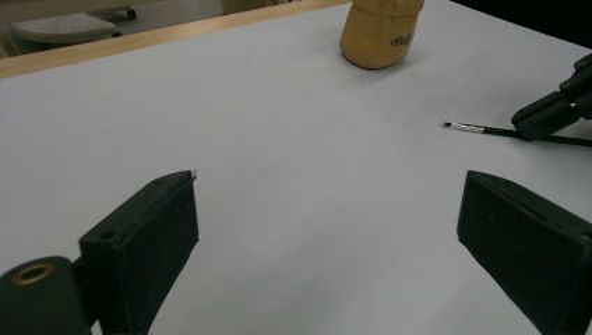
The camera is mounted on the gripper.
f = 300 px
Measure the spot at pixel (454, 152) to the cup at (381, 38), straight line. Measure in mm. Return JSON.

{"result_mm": 147}

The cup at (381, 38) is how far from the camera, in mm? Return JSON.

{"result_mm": 321}

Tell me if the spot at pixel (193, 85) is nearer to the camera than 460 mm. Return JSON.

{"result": true}

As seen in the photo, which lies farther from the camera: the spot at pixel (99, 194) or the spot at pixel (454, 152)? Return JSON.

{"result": "spot at pixel (454, 152)"}

